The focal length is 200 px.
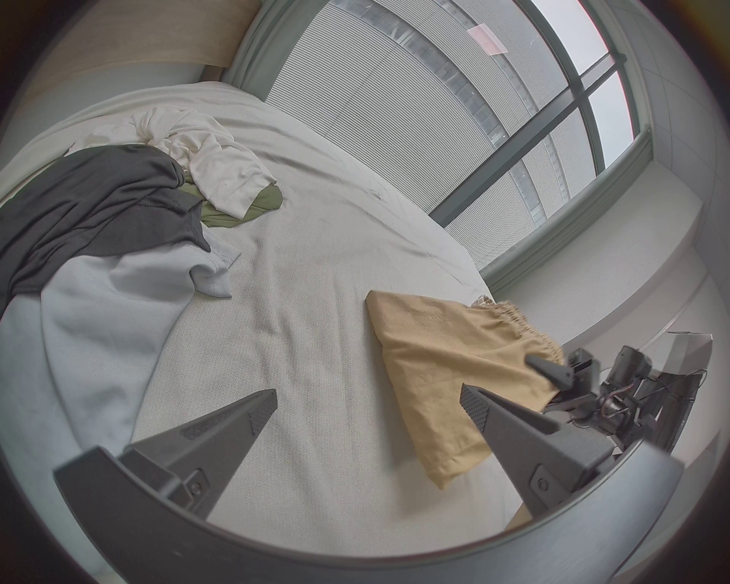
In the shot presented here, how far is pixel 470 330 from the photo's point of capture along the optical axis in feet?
0.805

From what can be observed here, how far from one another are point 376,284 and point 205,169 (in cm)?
32.4

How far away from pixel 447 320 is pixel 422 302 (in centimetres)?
4.5

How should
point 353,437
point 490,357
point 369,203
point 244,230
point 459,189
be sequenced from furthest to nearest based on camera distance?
1. point 459,189
2. point 369,203
3. point 244,230
4. point 490,357
5. point 353,437

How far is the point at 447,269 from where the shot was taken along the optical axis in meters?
0.697

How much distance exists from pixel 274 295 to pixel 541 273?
7.255 ft

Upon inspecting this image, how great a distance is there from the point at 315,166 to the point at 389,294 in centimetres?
42.1

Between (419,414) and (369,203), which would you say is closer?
(419,414)

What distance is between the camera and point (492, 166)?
3.380ft

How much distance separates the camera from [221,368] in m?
0.139

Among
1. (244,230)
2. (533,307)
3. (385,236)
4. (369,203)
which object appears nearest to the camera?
(244,230)

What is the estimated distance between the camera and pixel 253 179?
0.255m

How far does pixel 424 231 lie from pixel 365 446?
81.7 cm

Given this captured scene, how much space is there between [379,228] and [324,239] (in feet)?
0.692

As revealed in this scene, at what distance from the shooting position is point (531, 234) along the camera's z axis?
4.315 ft

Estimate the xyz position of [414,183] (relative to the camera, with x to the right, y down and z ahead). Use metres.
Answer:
(0.334, -0.727, 1.195)

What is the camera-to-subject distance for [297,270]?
10.04 inches

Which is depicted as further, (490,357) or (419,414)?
(490,357)

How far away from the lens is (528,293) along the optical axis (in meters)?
1.559

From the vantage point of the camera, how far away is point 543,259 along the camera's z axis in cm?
141.0

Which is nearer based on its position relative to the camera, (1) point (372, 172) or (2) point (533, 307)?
(1) point (372, 172)

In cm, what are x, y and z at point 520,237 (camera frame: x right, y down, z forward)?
(139.5, -49.0, 144.2)

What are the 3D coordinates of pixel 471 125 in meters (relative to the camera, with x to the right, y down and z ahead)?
(0.667, -1.039, 0.901)
